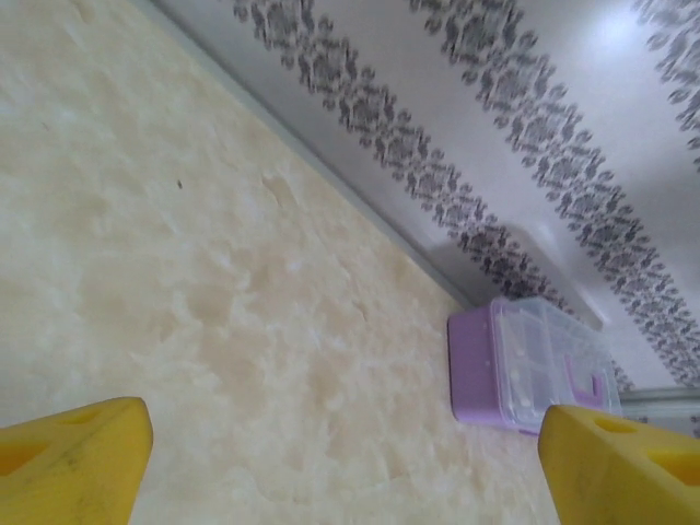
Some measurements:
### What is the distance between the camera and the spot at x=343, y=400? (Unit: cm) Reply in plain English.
Around 41.7 cm.

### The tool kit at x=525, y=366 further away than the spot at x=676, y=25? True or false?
True.

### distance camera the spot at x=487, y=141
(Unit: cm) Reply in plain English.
Roughly 45.1 cm.

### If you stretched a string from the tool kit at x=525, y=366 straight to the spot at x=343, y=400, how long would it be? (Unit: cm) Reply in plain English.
About 22.6 cm.

